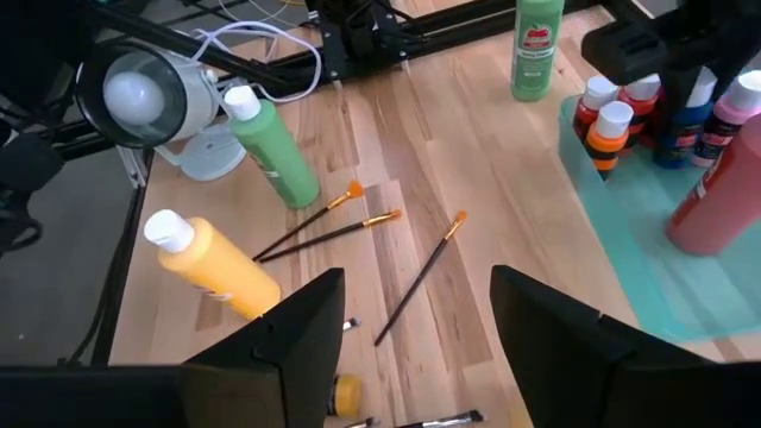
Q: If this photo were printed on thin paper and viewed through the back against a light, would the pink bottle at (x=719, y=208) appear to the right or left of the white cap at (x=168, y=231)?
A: Left
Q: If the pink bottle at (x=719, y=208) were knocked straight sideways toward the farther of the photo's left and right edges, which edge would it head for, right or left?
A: Left
